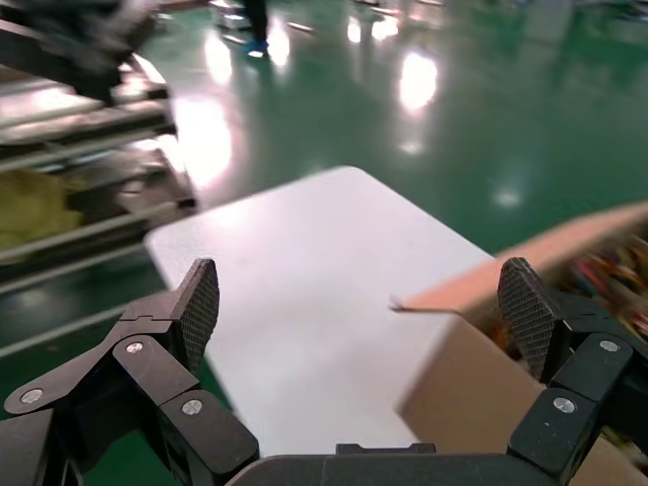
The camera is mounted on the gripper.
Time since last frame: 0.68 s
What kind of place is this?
An indoor workshop or factory floor
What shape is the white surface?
It is a flat rectangle with rounded corners.
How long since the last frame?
0.68 s
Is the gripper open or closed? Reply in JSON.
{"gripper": "open"}
Estimate depth: the spot seen at x=492, y=394. Give it in inches. Just the number.
14.5
Depth of pixel x=448, y=448 from the viewer in inches? Just the number.
15.7
Distance of pixel x=557, y=153 relative to the spot seen at x=492, y=394 in inches? Just the number.
101.8
Depth difference? pixel x=557, y=153 vs. the table seen at x=301, y=285. Give it in inches. Just the number.
67.3
